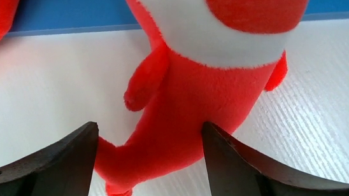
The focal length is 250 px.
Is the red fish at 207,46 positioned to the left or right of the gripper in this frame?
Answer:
Right!
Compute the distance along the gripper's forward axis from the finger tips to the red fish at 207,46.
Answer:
1.5 centimeters or so.
